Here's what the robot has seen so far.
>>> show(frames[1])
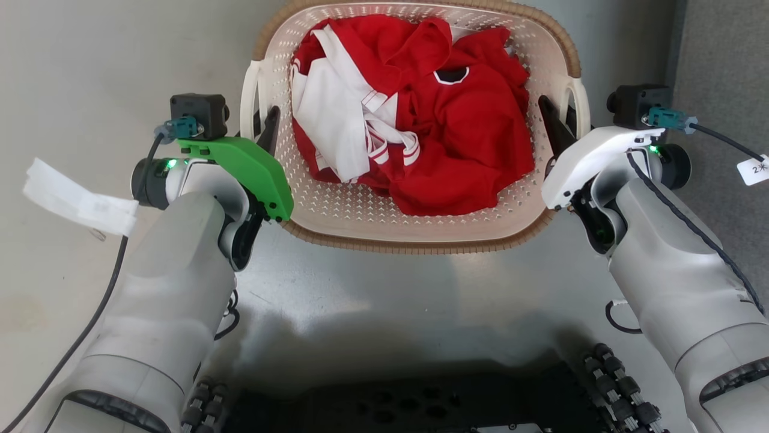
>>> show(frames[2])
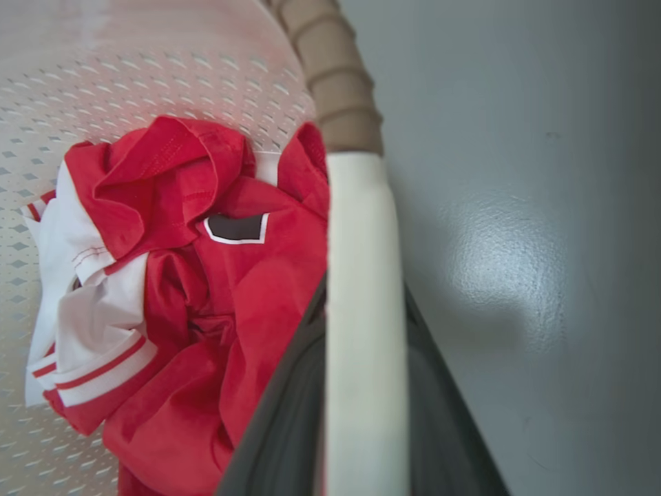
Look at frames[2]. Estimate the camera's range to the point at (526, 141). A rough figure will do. About 17 cm from the camera.
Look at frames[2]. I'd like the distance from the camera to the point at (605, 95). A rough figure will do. Approximately 16 cm.
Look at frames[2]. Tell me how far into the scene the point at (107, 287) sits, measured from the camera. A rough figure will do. Roughly 19 cm from the viewpoint.
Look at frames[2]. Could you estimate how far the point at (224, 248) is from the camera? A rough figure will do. Somewhere near 18 cm.
